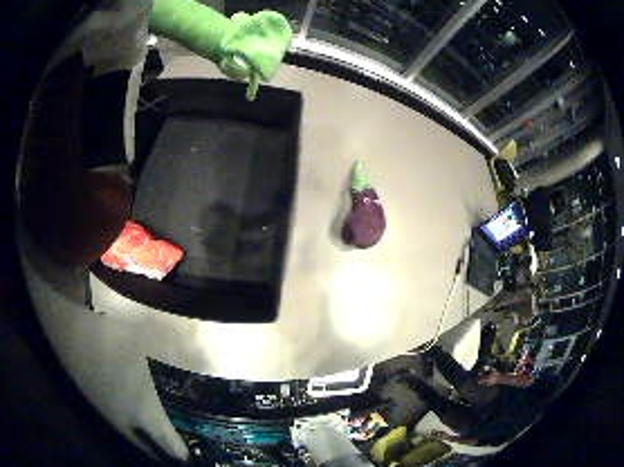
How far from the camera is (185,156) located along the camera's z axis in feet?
1.02

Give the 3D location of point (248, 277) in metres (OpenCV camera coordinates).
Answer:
(-0.130, 0.092, 0.335)

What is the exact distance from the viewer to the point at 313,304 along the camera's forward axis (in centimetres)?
36.9

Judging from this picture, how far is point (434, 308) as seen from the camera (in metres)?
0.46

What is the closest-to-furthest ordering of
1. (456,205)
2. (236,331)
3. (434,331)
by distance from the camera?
(236,331), (434,331), (456,205)

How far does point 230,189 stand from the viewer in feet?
1.11

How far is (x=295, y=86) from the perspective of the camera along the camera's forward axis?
15.76 inches

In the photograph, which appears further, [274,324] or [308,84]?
[308,84]

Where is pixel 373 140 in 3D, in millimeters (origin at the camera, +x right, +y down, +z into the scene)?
(197, -292, 461)

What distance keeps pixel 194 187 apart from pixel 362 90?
0.65m

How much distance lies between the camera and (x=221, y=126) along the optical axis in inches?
13.25

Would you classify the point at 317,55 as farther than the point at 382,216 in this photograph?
Yes

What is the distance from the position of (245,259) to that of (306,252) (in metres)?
0.13

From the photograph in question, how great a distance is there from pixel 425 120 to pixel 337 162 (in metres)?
0.59

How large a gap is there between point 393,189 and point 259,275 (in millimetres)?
431

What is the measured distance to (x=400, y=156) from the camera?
1.603 ft

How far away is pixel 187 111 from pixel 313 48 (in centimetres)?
142.2

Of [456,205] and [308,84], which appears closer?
[308,84]

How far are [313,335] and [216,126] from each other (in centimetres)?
54.6

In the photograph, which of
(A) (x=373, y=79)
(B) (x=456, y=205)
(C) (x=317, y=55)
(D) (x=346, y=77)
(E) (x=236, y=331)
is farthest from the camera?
(D) (x=346, y=77)

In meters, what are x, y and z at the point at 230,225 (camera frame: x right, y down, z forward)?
(-0.170, -0.012, 0.333)

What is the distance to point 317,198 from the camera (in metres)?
0.39

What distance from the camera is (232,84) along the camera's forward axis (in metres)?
0.23
